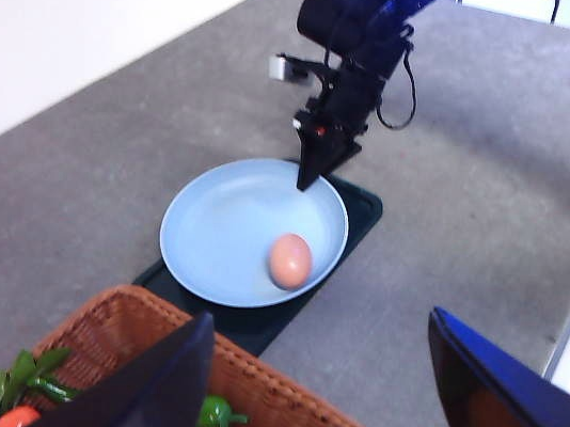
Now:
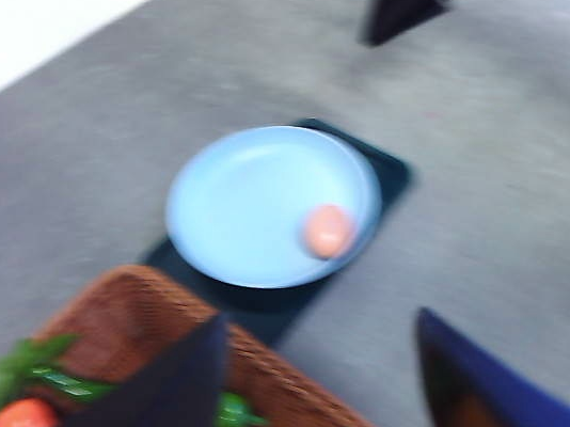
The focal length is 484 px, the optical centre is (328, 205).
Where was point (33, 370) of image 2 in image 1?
[34, 380]
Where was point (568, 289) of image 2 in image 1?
[521, 302]
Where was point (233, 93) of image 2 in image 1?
[219, 137]
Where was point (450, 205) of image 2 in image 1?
[416, 231]
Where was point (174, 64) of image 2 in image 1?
[165, 112]
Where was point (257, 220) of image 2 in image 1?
[241, 247]
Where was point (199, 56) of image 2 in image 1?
[188, 105]
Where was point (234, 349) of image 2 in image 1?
[218, 352]
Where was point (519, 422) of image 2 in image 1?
on the gripper
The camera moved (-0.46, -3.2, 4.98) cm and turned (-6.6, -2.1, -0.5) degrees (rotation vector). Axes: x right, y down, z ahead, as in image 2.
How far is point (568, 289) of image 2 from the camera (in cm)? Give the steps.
Match in image 1: (521, 302)
Lens distortion: small
With the camera's turn undone = (521, 302) rotated by (6.6, 2.1, 0.5) degrees = (538, 248)
Shift in y = 248 - 289 = -41 px
Pixels from centre = 248 - 205 = 43 px
Depth = (focal length * move down - pixels from centre * move ahead) / shift = (484 * (-3.2) - 43 * 4.98) / (-41) = (-1548.8 - 214.14) / (-41) = -1762.94 / (-41) = 43.0 cm
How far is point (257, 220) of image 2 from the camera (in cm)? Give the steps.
Match in image 1: (241, 247)
Lens distortion: small
With the camera's turn undone = (241, 247) rotated by (6.6, 2.1, 0.5) degrees = (259, 190)
Shift in y = 190 - 220 = -30 px
Pixels from centre = 190 - 205 = -15 px
Depth = (focal length * move down - pixels from centre * move ahead) / shift = (484 * (-3.2) - (-15) * 4.98) / (-30) = (-1548.8 - (-74.7)) / (-30) = -1474.1 / (-30) = 49.1 cm
